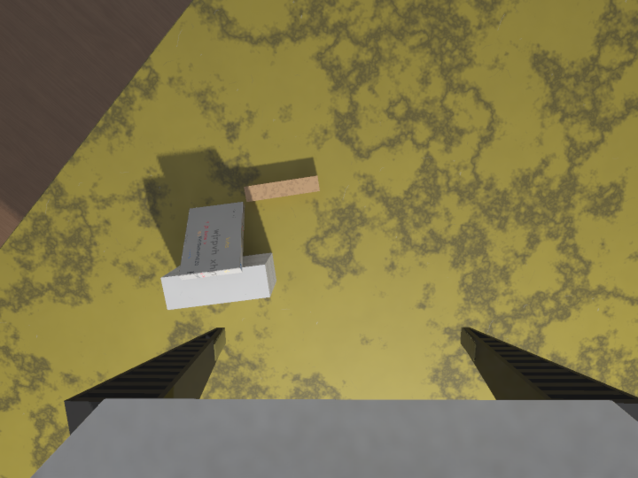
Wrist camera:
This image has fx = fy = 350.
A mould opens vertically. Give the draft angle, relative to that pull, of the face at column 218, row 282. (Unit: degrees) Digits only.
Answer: 90
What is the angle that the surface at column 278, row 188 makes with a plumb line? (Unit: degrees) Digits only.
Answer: 90
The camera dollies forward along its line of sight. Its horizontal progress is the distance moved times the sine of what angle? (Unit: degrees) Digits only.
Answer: 10
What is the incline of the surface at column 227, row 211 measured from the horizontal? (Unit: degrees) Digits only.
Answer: 46
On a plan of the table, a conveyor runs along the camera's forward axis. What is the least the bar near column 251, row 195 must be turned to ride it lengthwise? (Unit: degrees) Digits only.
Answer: 83
